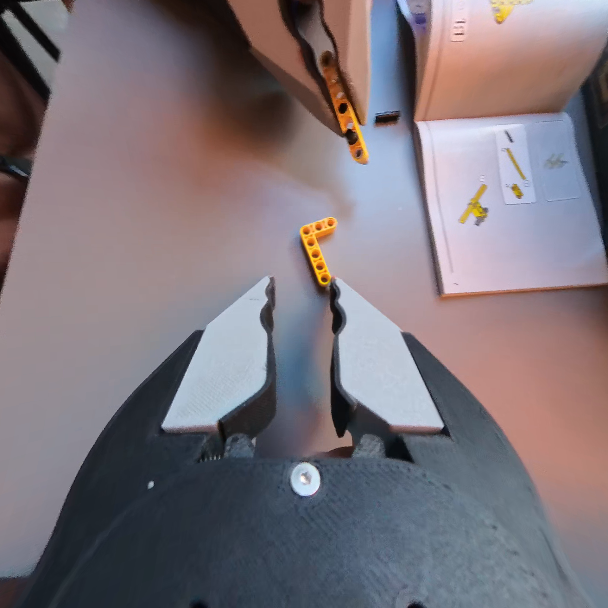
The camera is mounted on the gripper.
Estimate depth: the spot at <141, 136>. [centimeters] 17.7
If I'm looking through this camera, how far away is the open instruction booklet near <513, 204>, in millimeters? 163
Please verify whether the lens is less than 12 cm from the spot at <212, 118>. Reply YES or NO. NO
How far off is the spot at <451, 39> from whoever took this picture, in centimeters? 14.8
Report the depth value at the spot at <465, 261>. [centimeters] 15.7
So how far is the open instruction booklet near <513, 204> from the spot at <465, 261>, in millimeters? 51
